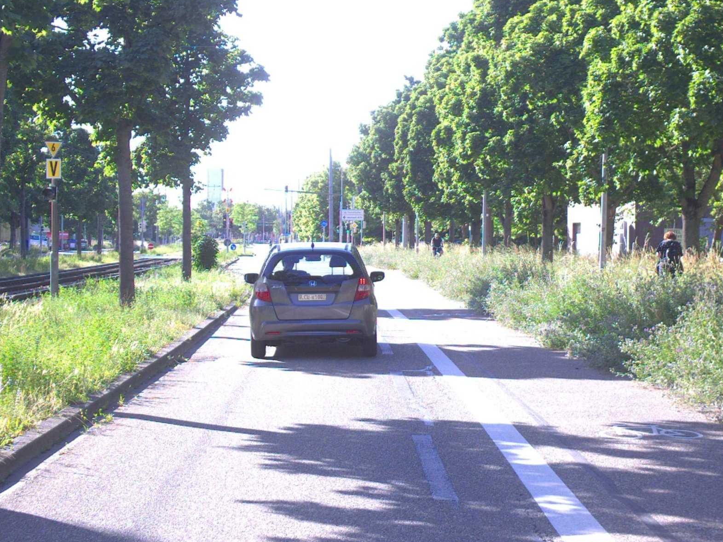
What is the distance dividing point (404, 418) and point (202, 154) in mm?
25214

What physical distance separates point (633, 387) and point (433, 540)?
8802mm

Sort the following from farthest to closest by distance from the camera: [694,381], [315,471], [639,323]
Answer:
1. [639,323]
2. [694,381]
3. [315,471]

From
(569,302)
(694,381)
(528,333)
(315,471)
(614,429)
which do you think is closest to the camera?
(315,471)

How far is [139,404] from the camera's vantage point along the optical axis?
15034 mm

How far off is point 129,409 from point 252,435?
233 cm

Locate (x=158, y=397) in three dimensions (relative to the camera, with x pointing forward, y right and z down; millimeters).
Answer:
(15707, -2018, 1254)

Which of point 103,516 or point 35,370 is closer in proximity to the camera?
point 103,516

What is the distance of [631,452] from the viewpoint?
11492mm

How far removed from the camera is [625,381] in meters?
17.3

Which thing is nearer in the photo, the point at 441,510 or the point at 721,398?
the point at 441,510

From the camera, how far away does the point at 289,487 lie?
389 inches

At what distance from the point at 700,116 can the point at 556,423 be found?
1460cm

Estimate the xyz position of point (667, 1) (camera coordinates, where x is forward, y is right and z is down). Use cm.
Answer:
(2732, 532, -466)

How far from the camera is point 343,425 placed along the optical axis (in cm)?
1328

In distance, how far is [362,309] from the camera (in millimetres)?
19686

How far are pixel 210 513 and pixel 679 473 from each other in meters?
3.32

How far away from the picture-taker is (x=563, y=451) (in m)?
11.6

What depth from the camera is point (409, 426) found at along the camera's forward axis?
13.4 metres

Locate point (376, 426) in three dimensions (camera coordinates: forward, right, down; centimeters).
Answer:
(1325, 12, 130)

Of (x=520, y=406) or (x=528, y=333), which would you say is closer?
(x=520, y=406)

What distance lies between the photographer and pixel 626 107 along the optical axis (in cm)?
2837

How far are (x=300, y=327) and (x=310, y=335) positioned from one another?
162mm
